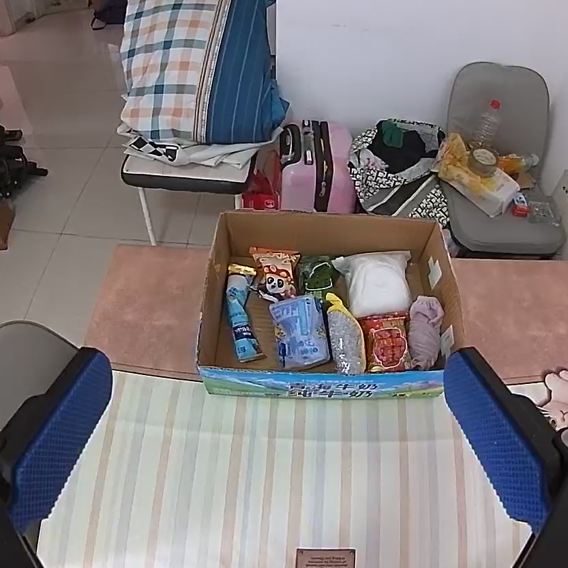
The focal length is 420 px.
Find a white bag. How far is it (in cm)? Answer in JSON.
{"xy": [376, 288], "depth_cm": 58.7}
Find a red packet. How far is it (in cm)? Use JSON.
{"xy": [386, 346], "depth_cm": 54.6}
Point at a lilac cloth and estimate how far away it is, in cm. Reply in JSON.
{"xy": [427, 322], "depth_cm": 55.6}
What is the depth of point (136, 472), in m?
0.464
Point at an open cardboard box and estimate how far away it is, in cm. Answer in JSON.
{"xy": [222, 243], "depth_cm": 62.8}
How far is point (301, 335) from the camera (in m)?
0.537
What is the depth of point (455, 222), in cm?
116.6
